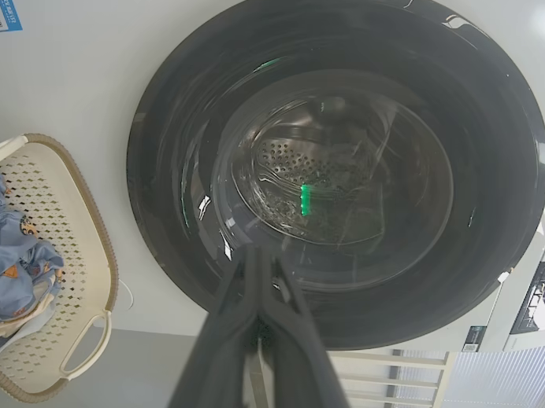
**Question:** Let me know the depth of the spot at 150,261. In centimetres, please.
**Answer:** 57.5 centimetres

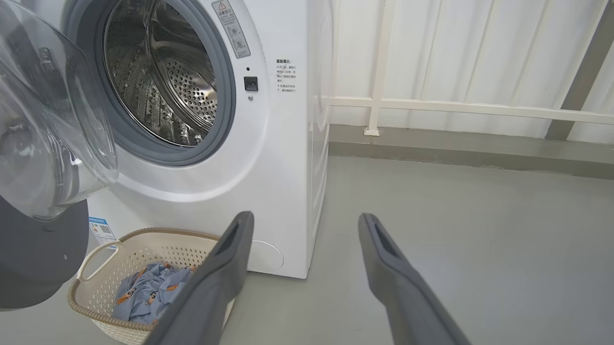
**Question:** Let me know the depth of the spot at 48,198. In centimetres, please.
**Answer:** 27.8 centimetres

